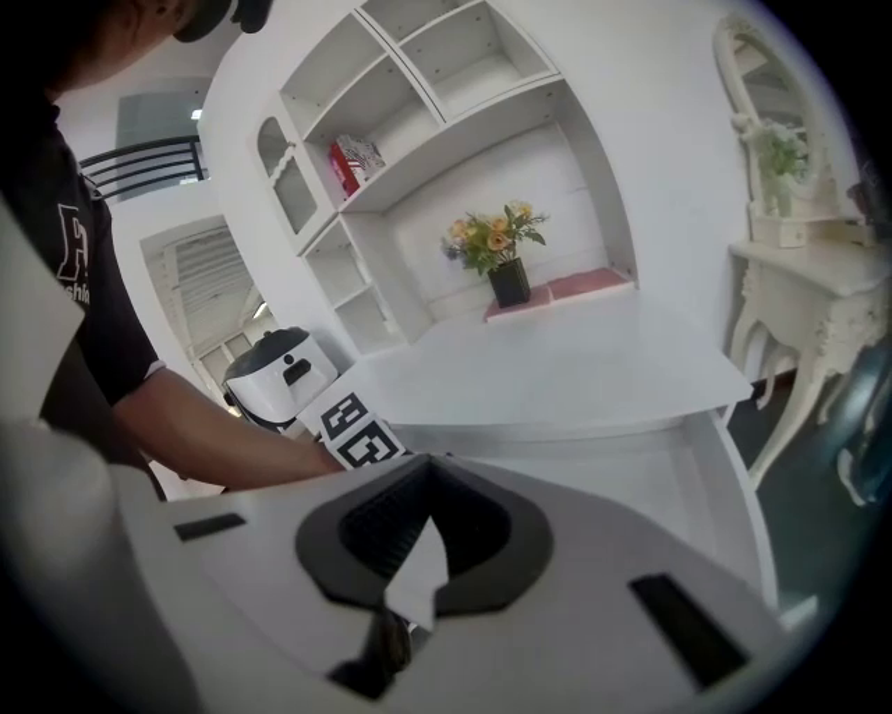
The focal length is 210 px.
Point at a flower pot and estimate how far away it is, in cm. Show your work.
Location: (509, 280)
Edge pixels: (494, 289), (526, 278)
Size in pixels = √((526 - 494)² + (289 - 278)²) = 34 px
True size ≈ 9.4 cm
Depth = focal length · true size / size in pixels = 210 · 9.4 / 34 = 58.1 cm
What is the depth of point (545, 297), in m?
0.545
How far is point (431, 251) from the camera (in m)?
0.764
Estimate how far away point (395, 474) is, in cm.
9.1
